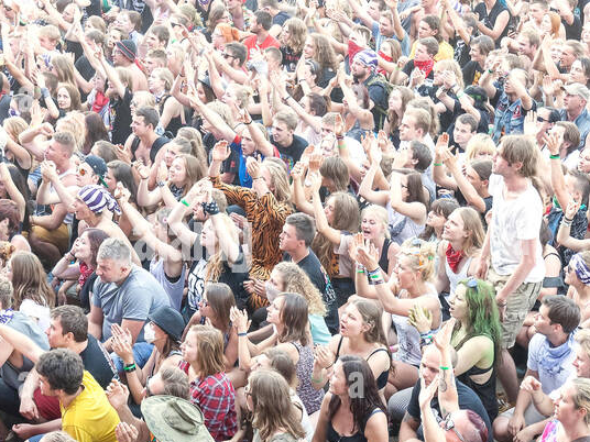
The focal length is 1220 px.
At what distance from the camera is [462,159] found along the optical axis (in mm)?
9085

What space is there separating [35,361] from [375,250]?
232cm

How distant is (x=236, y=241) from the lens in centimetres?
740

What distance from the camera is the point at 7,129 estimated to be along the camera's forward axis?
30.6ft

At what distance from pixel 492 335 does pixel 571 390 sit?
1.17 meters

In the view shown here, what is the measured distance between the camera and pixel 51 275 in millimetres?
8287

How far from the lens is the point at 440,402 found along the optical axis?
18.1 feet

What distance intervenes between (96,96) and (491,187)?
4069mm

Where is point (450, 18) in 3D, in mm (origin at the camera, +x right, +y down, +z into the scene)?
(1558, -2040, 12588)

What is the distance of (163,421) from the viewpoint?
536 cm

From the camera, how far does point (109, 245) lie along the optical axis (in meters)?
7.00

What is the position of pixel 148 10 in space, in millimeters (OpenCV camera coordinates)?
(-1797, -2568, 14905)

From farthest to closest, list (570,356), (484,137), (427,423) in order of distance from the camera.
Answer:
(484,137) → (570,356) → (427,423)

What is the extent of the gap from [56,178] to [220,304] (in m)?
2.08

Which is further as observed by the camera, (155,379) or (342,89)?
(342,89)

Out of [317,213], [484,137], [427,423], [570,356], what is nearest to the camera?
[427,423]

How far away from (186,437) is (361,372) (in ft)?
2.93

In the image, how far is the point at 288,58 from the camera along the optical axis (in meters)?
12.2

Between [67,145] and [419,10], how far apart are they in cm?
602

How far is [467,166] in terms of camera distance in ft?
29.1

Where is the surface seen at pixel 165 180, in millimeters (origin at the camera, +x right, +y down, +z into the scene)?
(-934, -290, 8760)

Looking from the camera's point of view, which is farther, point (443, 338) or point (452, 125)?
point (452, 125)

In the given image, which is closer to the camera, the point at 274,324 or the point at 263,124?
the point at 274,324
